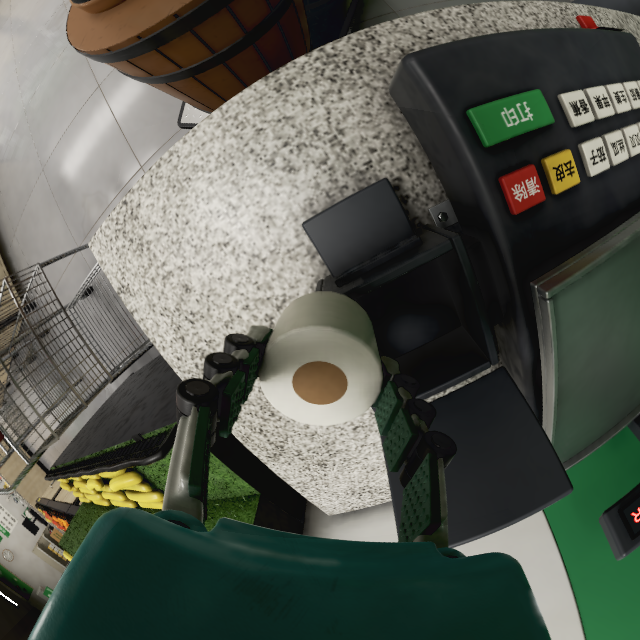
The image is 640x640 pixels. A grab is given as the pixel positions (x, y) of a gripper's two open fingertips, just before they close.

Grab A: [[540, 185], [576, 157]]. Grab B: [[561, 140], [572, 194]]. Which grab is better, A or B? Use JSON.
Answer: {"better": "B", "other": "blocked"}

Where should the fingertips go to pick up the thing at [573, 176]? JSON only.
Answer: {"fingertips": [[547, 138], [567, 202]]}

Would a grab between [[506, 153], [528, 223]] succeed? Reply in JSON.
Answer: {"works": true}

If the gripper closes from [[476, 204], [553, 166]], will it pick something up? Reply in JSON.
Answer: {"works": false, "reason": "blocked"}

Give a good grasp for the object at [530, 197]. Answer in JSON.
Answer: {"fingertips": [[513, 158], [526, 218]]}

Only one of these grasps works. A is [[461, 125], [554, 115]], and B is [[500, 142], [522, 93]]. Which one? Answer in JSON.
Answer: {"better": "A", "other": "too_narrow"}

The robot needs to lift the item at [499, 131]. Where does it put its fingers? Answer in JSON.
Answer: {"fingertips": [[495, 85], [527, 149]]}

